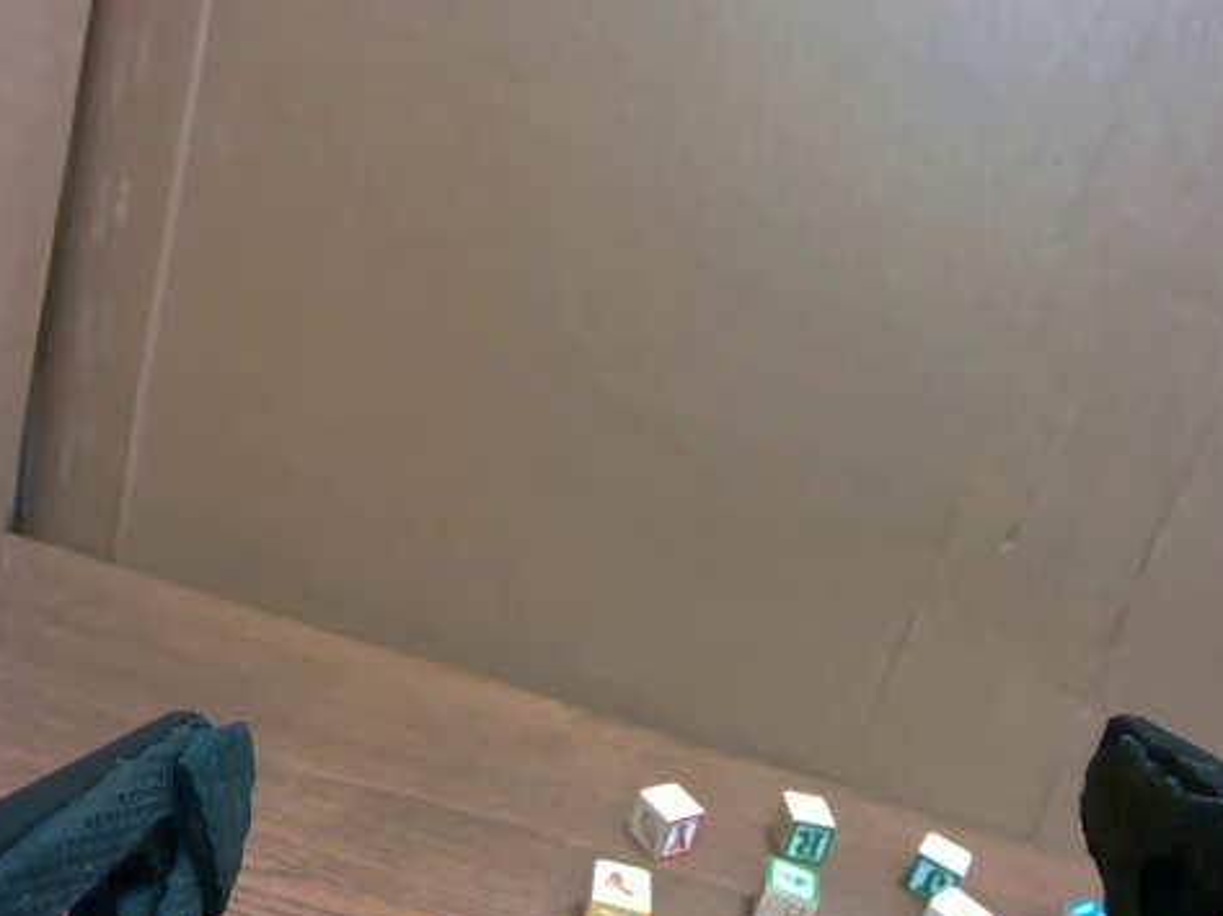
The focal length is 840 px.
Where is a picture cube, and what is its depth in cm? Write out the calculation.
Position in the image: (665, 824)
Edges: (640, 795), (691, 846)
Size in the image = √((691 - 640)² + (846 - 795)²) = 72 px
Actual size ≈ 4.4 cm
Depth = focal length · actual size / size in the image = 840 · 4.4 / 72 = 51.3 cm
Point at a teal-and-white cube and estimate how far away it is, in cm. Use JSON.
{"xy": [939, 865], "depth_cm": 53.4}
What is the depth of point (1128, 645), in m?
0.614
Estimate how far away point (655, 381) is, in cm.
62.2
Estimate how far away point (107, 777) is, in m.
0.075
